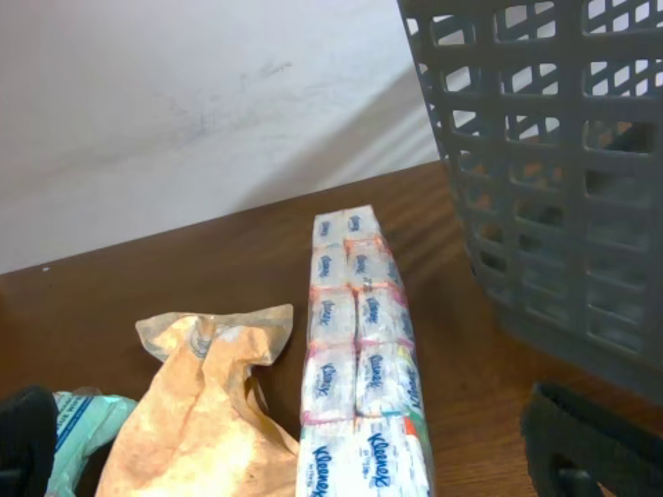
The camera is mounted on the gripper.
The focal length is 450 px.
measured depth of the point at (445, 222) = 0.470 m
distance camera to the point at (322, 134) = 0.597 m
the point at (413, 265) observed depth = 0.418 m
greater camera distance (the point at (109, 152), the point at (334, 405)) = the point at (109, 152)
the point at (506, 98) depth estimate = 0.201 m
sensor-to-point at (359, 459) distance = 0.190 m
